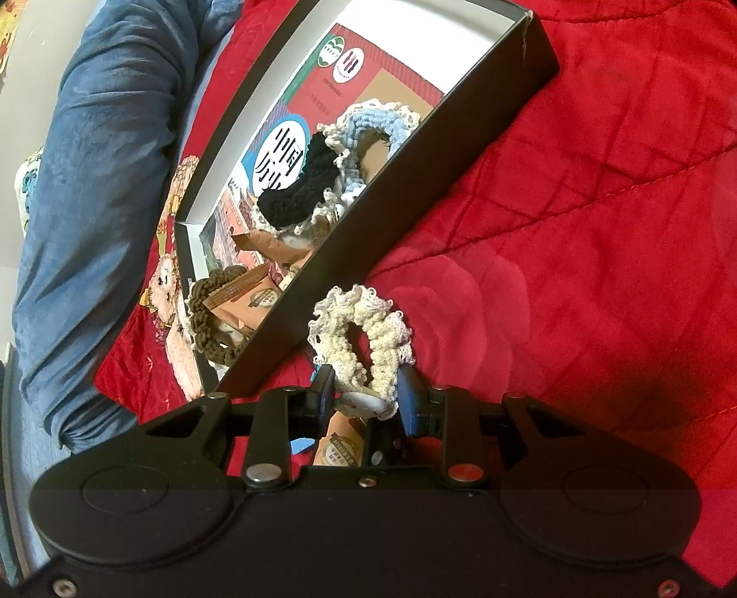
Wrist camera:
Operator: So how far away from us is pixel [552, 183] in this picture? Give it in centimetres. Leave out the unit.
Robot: 12.2
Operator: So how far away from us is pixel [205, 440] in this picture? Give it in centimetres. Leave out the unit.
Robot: 6.4
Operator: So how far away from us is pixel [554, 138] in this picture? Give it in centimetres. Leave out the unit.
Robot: 11.8
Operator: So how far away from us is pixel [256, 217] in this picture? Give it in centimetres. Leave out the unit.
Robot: 17.1
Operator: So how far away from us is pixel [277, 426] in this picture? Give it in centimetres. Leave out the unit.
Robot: 7.5
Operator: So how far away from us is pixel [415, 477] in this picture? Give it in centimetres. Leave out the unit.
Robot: 5.8
